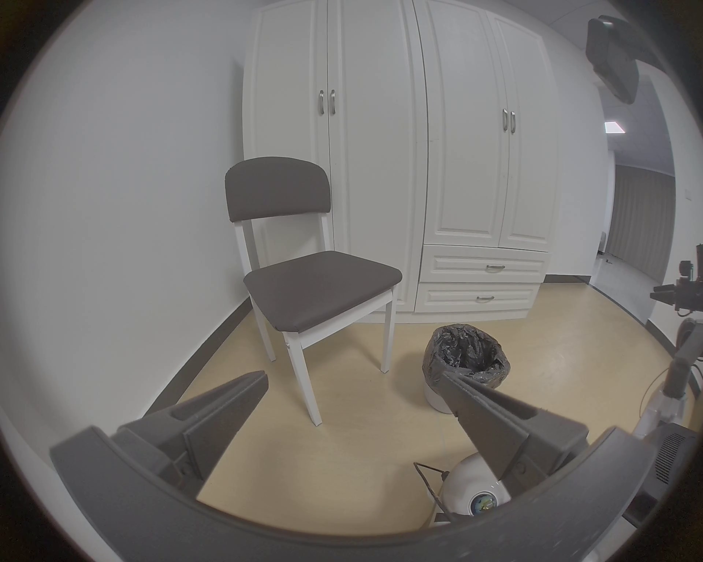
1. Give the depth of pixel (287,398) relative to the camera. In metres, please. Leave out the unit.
0.614
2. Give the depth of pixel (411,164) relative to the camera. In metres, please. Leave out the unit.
0.673
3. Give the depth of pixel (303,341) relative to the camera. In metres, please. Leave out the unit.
0.384
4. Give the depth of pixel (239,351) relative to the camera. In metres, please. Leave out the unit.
0.824
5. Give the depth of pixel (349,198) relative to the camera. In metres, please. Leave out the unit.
0.755
